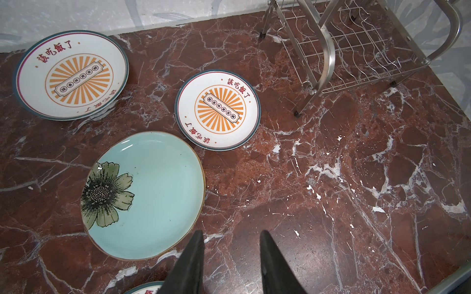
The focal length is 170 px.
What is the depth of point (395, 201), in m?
0.35
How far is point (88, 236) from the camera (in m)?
0.27
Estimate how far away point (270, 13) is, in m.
0.39
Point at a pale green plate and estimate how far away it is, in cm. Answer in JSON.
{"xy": [147, 196], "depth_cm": 29.3}
